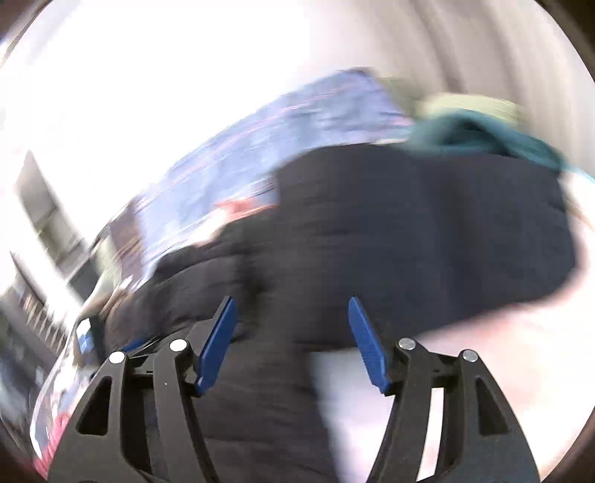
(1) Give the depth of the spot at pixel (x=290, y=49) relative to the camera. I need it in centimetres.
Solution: roughly 99.7 centimetres
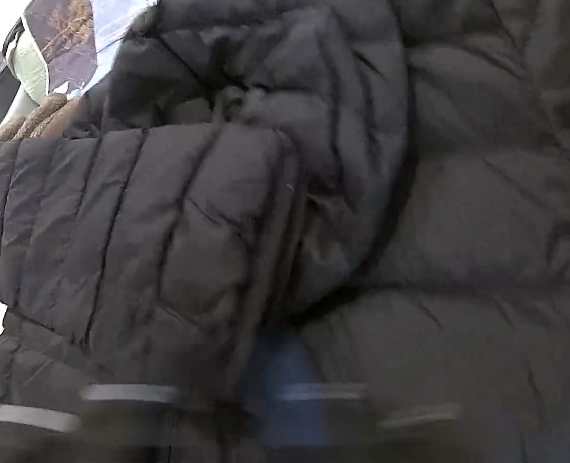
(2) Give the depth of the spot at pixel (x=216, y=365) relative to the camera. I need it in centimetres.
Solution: roughly 13.4 centimetres
